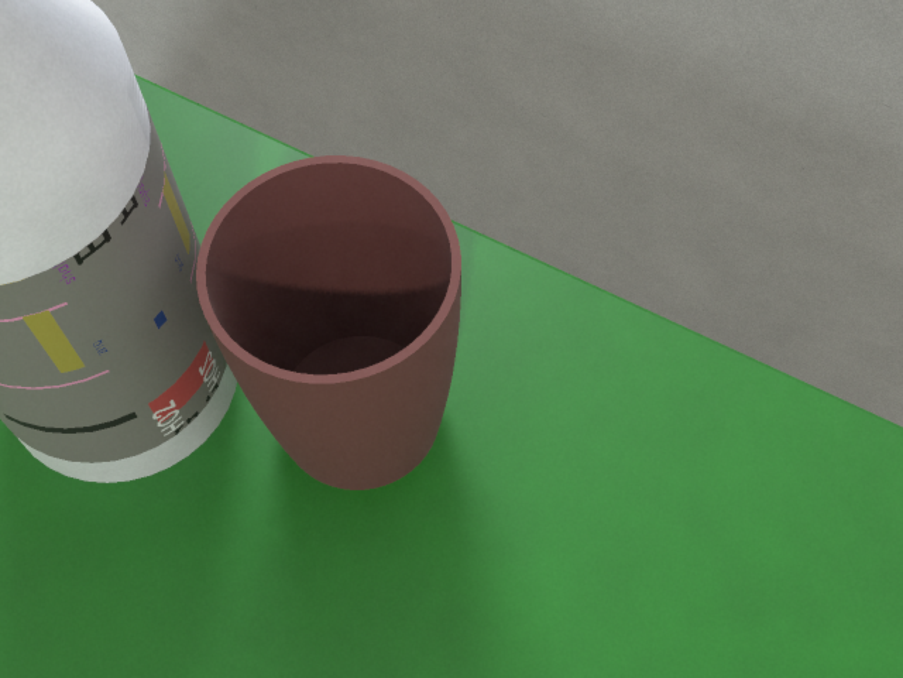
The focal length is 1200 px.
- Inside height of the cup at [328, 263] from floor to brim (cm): 7.6
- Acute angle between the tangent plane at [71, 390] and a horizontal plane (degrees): 90
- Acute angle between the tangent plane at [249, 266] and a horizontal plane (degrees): 87
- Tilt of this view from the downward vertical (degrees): 27
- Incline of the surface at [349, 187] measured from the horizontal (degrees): 89
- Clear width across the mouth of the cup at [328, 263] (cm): 5.5
